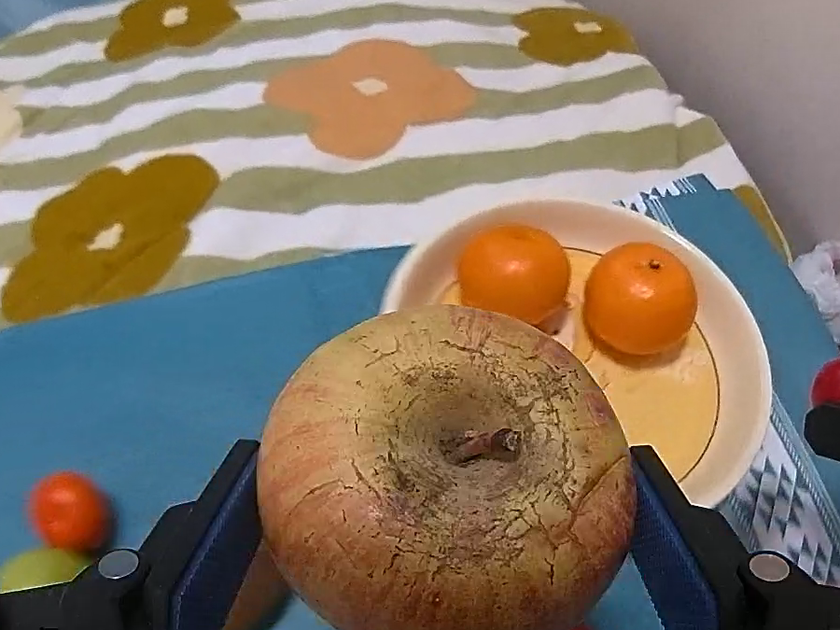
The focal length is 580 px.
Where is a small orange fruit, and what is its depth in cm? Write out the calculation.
Position in the image: (638, 291)
Edge pixels: (639, 243), (639, 355)
Span in pixels = 355 - 243 = 112 px
Actual span ~ 5.6 cm
Depth = focal length * actual span / span in pixels = 580 * 5.6 / 112 = 29.0 cm
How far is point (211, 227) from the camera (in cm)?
57.7
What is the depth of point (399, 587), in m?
0.076
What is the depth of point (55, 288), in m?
0.528
